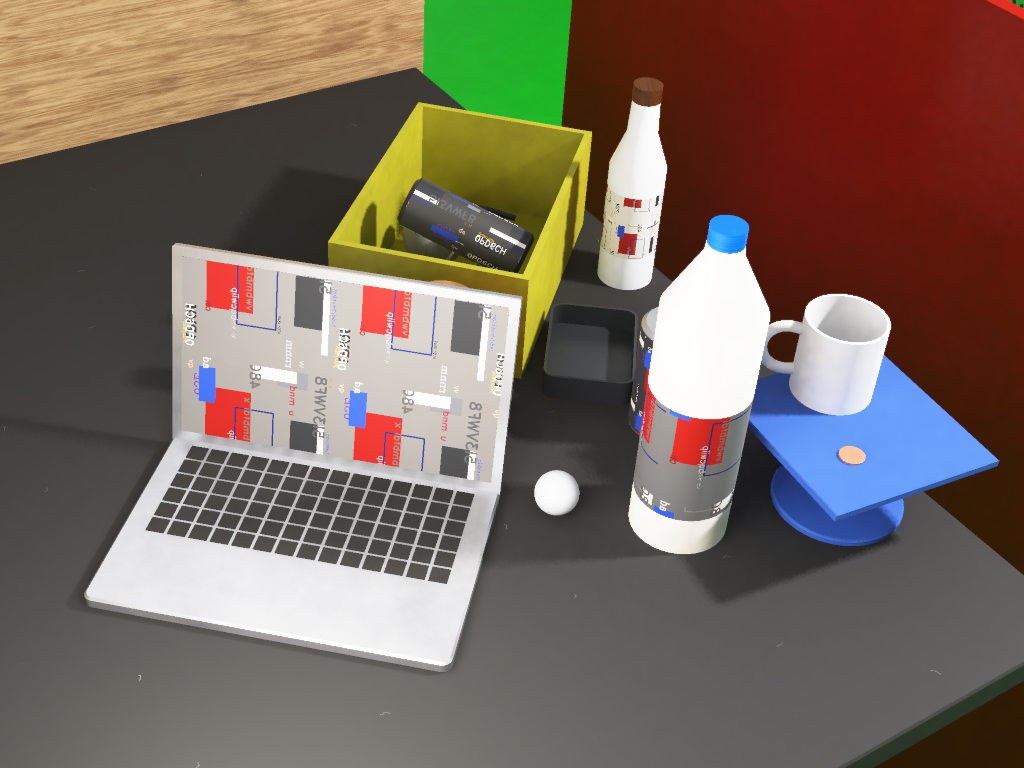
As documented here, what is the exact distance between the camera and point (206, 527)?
1226 mm

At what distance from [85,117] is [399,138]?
0.427 meters

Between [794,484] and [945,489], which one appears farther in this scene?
[945,489]

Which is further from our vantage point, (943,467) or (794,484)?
(794,484)

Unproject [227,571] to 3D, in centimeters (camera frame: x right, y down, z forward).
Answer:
(-23.6, 15.6, 118.9)

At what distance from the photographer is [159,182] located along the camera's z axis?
1676mm

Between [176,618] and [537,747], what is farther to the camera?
[176,618]

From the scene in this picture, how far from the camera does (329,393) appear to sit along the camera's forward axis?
1268 mm

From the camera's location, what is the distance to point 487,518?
4.116 feet

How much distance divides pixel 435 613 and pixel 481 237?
430mm

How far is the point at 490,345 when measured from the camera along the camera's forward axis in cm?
122.3

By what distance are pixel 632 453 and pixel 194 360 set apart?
0.412m

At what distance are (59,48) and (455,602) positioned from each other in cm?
87.5

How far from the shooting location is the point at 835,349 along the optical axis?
1222 millimetres

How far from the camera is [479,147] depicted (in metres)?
1.620

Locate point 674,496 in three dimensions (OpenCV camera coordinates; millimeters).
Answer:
(137, 95, 1210)

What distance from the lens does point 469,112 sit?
1600mm
